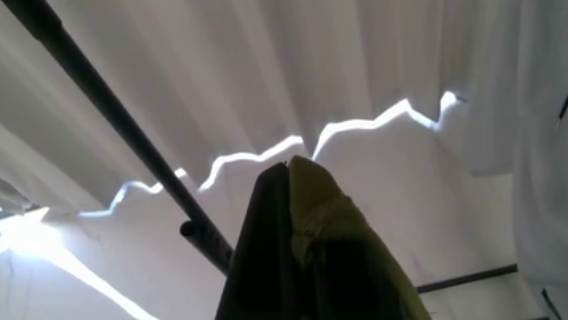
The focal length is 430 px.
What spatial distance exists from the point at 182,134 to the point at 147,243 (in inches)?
15.95

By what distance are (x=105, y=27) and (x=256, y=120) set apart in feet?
1.793

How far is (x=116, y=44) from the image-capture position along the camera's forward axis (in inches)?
43.06

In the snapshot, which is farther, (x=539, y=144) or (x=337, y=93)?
(x=337, y=93)

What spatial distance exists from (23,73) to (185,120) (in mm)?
469

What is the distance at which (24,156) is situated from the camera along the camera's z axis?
132.3cm

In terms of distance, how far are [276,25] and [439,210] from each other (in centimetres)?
70.8

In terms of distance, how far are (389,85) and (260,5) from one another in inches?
21.25

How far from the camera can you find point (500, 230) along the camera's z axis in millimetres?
1225

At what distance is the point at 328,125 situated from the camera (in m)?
1.509

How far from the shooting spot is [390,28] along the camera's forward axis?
4.084 feet

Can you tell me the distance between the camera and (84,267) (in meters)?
1.471

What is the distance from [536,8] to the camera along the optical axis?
1.615 feet

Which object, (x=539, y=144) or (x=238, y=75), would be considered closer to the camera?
(x=539, y=144)

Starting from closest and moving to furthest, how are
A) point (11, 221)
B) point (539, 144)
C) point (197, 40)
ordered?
1. point (539, 144)
2. point (197, 40)
3. point (11, 221)

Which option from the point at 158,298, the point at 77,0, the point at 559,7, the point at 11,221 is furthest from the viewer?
the point at 11,221

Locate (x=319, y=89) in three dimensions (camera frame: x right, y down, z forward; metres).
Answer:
(0.108, -0.216, 1.374)

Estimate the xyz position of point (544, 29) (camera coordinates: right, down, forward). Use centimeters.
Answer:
(28.2, -14.0, 49.6)

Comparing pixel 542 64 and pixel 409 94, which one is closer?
pixel 542 64

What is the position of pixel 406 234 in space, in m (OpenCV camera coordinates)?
(0.360, 0.220, 1.285)

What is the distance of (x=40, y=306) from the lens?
1.425 m

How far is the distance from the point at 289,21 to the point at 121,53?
0.447 m

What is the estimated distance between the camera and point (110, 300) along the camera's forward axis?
1.377 metres
